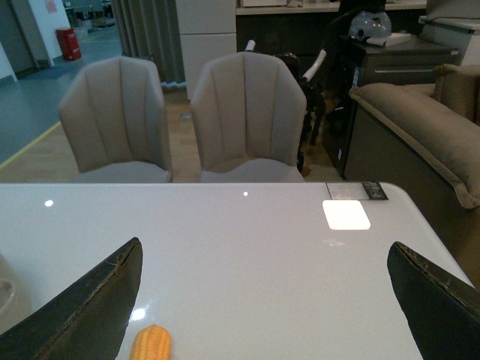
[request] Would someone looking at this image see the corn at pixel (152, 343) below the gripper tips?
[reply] Yes.
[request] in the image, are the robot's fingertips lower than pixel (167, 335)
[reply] No.
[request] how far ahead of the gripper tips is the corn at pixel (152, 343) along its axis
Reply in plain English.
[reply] Along the gripper's pointing direction, the corn at pixel (152, 343) lies ahead of the fingertips by 0.140 m.
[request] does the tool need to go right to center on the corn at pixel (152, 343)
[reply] no
